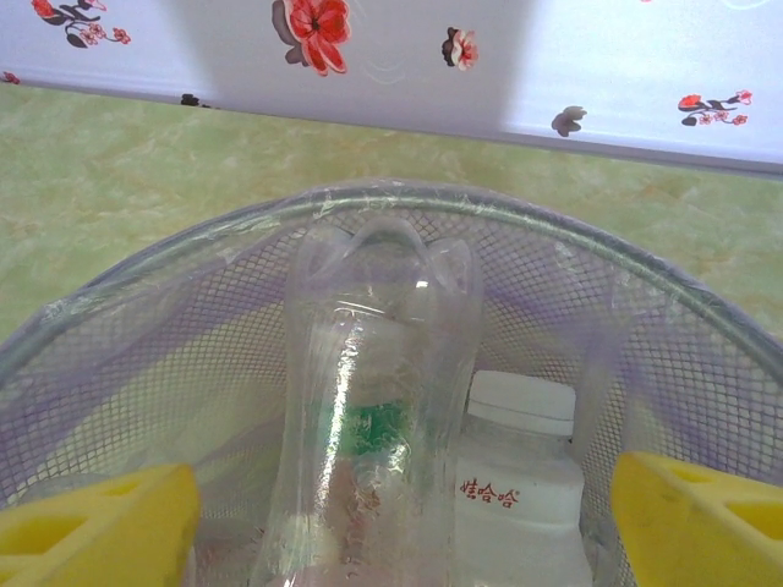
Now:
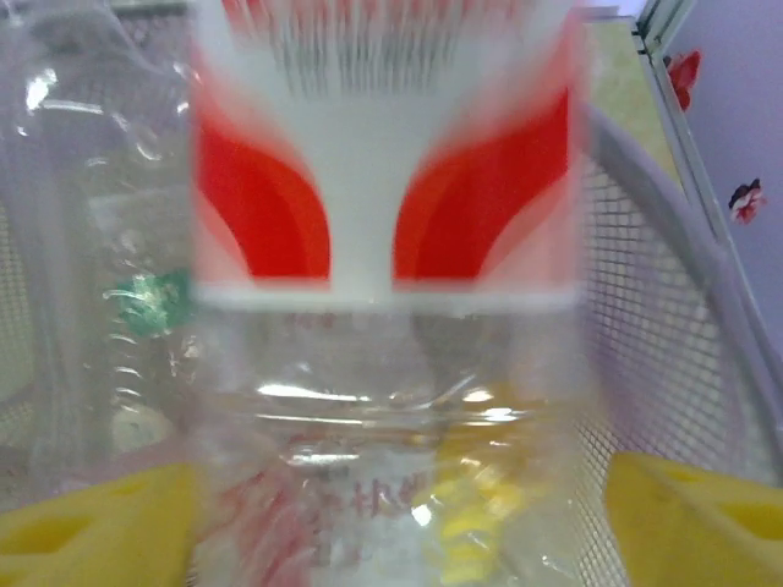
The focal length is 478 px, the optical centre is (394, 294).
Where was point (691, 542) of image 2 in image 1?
on the gripper
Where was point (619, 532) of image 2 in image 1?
on the gripper
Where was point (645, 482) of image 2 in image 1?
on the gripper
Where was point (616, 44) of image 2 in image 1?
out of view
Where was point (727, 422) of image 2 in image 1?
out of view
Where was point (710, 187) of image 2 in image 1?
out of view
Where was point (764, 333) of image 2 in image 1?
out of view
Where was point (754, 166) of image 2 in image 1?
out of view
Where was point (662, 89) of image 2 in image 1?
out of view
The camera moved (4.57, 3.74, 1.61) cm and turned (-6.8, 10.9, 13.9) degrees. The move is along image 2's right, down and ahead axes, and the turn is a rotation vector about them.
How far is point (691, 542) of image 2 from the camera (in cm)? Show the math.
Match in image 1: it moves with the camera, so can't triangulate
Depth ≈ 6.7 cm
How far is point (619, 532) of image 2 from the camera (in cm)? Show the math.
Match in image 1: it moves with the camera, so can't triangulate
Depth ≈ 8.8 cm
